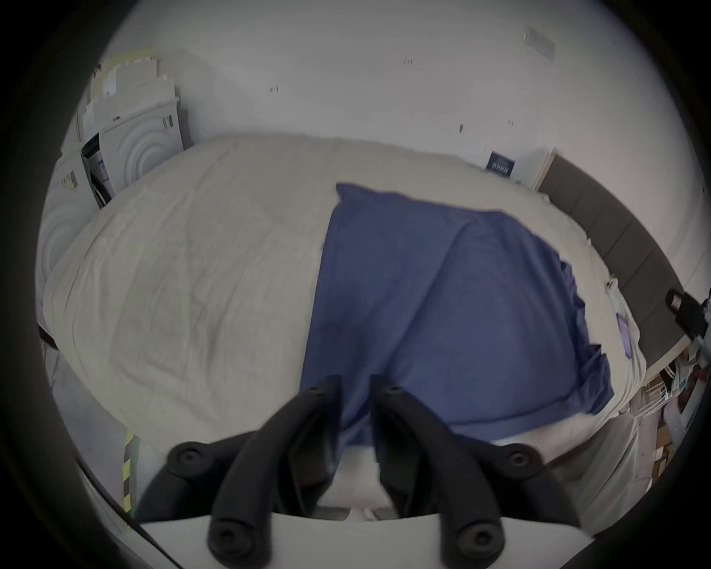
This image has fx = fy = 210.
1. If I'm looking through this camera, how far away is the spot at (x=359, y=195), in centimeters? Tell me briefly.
The spot at (x=359, y=195) appears at a camera distance of 41.8cm.
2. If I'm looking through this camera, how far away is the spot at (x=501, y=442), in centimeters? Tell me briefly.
The spot at (x=501, y=442) appears at a camera distance of 16.0cm.
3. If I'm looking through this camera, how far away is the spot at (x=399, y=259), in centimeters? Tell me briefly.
The spot at (x=399, y=259) appears at a camera distance of 31.4cm.
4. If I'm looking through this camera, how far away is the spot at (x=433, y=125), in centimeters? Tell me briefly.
The spot at (x=433, y=125) appears at a camera distance of 80.9cm.
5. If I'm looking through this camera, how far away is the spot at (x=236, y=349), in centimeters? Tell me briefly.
The spot at (x=236, y=349) appears at a camera distance of 19.8cm.
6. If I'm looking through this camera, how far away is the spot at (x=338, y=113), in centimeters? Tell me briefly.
The spot at (x=338, y=113) appears at a camera distance of 81.0cm.
